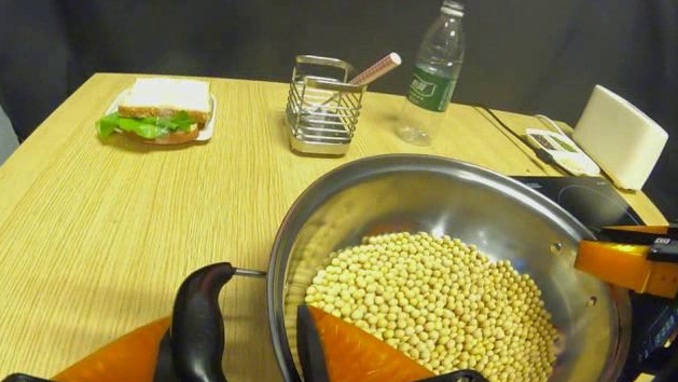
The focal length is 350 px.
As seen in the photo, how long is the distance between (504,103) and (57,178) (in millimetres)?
1005

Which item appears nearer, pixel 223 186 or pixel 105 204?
pixel 105 204

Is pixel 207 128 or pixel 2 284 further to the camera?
pixel 207 128

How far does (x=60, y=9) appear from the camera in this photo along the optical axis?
17.04 inches

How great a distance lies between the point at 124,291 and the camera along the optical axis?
0.20 metres

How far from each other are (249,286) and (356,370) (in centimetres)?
15.5

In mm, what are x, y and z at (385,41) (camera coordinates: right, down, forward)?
(118, -354, 680)

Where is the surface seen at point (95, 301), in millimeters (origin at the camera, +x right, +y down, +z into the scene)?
(-160, 95, 185)

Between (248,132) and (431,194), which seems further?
(248,132)

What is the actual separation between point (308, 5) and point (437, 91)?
1.114 feet

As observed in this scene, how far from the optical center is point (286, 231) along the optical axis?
172 mm

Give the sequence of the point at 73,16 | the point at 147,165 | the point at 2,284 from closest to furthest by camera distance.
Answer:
1. the point at 2,284
2. the point at 147,165
3. the point at 73,16

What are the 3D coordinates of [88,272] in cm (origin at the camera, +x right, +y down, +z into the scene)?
(-17.8, 7.7, 20.0)

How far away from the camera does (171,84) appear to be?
388 mm

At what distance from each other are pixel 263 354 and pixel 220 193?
184 millimetres

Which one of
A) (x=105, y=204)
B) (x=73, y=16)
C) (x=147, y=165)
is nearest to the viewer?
(x=105, y=204)

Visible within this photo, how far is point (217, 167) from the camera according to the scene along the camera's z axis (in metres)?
0.35

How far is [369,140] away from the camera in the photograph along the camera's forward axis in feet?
1.60

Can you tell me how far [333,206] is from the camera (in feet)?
0.76

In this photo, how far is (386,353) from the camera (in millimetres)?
115

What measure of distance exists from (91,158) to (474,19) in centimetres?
81.9

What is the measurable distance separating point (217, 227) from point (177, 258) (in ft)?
0.17

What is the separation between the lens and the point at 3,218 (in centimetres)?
19.4
